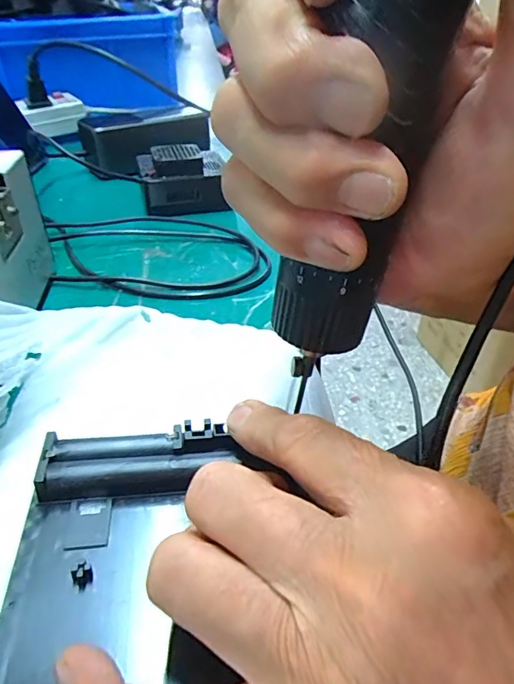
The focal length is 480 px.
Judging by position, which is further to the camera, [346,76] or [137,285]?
[137,285]

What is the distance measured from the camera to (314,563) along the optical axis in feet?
0.37

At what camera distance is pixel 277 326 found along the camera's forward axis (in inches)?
6.53

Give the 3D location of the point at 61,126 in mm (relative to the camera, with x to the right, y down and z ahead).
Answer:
(-229, -253, 568)

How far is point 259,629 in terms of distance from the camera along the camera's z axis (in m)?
0.11

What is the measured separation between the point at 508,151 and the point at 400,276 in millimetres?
47

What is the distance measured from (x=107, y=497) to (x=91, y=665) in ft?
0.20

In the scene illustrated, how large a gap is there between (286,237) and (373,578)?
0.285ft

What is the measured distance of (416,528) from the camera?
0.359 feet

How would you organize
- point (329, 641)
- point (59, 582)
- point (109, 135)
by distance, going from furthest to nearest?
point (109, 135), point (59, 582), point (329, 641)

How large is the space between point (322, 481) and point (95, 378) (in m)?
0.14

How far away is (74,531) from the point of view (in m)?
0.17

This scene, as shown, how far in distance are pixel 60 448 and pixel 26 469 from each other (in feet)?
0.10

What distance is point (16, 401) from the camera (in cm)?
20.9

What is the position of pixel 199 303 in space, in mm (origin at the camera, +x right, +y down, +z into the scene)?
(-36, -25, 307)

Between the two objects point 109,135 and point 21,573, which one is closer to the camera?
point 21,573

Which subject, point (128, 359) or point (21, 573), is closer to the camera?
point (21, 573)

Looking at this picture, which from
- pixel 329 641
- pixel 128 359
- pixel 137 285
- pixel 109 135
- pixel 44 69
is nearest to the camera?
pixel 329 641

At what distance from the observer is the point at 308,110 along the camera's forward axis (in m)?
0.12

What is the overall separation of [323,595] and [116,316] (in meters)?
0.18

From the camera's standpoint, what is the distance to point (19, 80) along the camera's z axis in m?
0.52

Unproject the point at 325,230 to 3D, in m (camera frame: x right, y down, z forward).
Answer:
(0.018, -0.030, 0.130)

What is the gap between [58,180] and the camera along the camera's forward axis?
0.47 m
